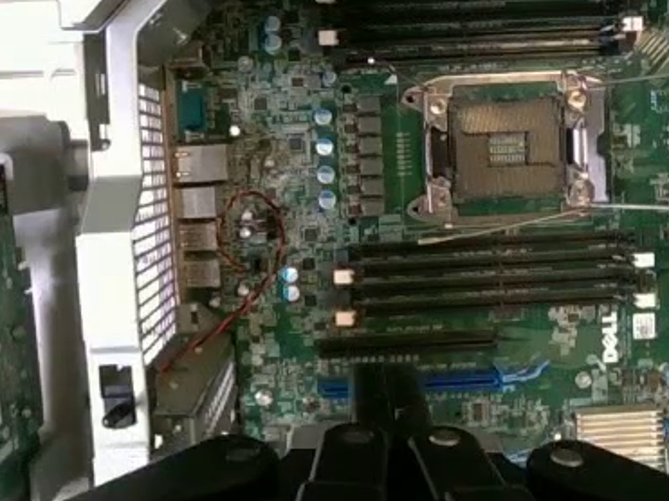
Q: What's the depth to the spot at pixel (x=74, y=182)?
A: 37.4 cm
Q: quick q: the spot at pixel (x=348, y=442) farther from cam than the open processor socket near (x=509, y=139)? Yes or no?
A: no
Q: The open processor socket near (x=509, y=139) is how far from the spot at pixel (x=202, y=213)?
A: 15.5 cm
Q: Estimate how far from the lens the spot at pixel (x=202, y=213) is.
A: 33.0 cm
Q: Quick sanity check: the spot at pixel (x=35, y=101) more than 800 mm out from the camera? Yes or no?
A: no
